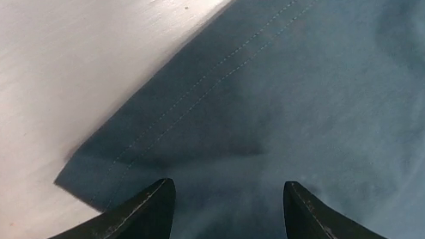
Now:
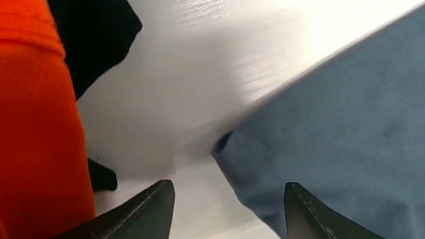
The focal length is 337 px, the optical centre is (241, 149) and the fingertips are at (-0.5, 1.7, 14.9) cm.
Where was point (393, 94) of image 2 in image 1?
[257, 79]
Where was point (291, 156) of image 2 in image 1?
[159, 167]
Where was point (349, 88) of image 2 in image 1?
[200, 84]
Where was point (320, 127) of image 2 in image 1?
[182, 131]
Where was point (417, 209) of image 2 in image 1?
[329, 190]
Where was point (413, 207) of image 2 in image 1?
[324, 189]
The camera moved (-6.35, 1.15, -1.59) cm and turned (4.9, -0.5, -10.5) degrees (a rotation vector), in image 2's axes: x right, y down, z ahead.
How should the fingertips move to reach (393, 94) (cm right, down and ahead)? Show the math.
Match in image 1: (257, 79)
Lens distortion: small
Corrected for the turn = (257, 79) rotated by (-4.9, 0.5, 10.5) degrees = (269, 113)
Disparity in x = 269 − 393 = -124 px
Pixels from centre = 269 − 241 = 28 px
Depth = (focal length × move right − pixels from centre × move ahead) ÷ disparity = (337 × (-6.35) − 28 × (-1.59)) ÷ (-124) = (-2139.95 − (-44.52)) ÷ (-124) = -2095.43 ÷ (-124) = 16.9 cm
Right of the camera = (x − centre x) × depth ÷ focal length = (393 − 241) × 16.9 ÷ 337 = 7.6 cm
Down from the camera = (y − centre y) × depth ÷ focal length = (94 − 149) × 16.9 ÷ 337 = -2.8 cm
Offset = (right, down, depth) − fingertips = (7.6, -2.8, 16.9) − (-0.5, 1.7, 14.9) = (8.1, -4.5, 2.0) cm
Between the fingers? no
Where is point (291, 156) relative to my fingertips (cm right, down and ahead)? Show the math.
Match in image 1: (159, 167)
Lens distortion: small
Corrected for the turn = (159, 167) rotated by (-4.9, 0.5, 10.5) degrees = (157, 181)
Disparity in x = 157 − 291 = -134 px
Pixels from centre = 157 − 241 = -84 px
Depth = (focal length × move right − pixels from centre × move ahead) ÷ disparity = (337 × (-6.35) − (-84) × (-1.59)) ÷ (-134) = (-2139.95 − 133.56) ÷ (-134) = -2273.51 ÷ (-134) = 17.0 cm
Right of the camera = (x − centre x) × depth ÷ focal length = (291 − 241) × 17.0 ÷ 337 = 2.5 cm
Down from the camera = (y − centre y) × depth ÷ focal length = (156 − 149) × 17.0 ÷ 337 = 0.4 cm
Offset = (right, down, depth) − fingertips = (2.5, 0.4, 17.0) − (-0.5, 1.7, 14.9) = (3.0, -1.3, 2.1) cm
Between the fingers? no
